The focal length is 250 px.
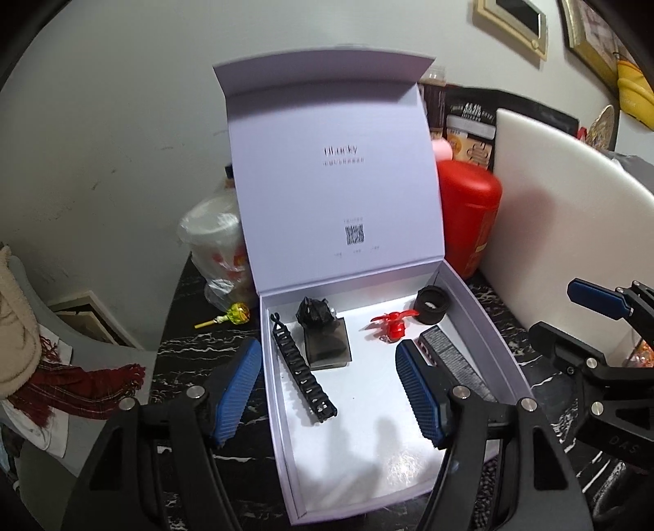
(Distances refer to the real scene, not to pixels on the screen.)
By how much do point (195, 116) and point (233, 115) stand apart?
7.39 inches

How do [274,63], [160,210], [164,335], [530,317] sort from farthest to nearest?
[160,210]
[164,335]
[530,317]
[274,63]

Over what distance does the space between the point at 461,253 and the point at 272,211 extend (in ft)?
0.773

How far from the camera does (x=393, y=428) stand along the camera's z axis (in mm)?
201

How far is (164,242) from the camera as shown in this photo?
0.456 meters

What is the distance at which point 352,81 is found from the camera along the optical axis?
216 millimetres

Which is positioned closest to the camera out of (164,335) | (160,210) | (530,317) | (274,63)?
(274,63)

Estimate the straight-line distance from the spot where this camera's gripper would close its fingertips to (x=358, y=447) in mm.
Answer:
140

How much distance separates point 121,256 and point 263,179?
0.487 metres

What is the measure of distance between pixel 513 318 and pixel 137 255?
73.2cm

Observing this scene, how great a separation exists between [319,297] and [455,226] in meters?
0.185

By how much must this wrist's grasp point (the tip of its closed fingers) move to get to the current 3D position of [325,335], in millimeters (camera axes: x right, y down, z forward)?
(0, 23, 110)

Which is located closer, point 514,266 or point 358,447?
point 358,447

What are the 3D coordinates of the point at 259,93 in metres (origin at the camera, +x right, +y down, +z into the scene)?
(-0.071, -0.194, 0.208)

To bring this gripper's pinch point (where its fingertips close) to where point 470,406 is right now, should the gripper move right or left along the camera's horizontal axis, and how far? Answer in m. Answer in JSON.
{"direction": "right", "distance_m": 0.047}

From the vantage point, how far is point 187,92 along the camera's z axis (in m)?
0.281

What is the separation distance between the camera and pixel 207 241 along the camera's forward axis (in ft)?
0.794

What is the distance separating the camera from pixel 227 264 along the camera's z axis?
0.268m

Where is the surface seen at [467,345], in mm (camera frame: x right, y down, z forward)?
(165, 80, 250)

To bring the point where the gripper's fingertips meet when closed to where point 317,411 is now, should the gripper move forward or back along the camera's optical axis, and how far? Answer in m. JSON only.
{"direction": "forward", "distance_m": 0.064}

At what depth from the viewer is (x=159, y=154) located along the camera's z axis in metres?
0.339

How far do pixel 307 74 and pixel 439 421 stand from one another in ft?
0.960

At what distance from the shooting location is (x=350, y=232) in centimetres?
25.7

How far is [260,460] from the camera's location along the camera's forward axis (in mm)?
185

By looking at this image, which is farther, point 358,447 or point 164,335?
point 164,335

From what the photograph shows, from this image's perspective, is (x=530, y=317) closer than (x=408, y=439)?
No

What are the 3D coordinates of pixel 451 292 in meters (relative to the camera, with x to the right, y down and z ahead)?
(0.150, 0.019, 0.273)
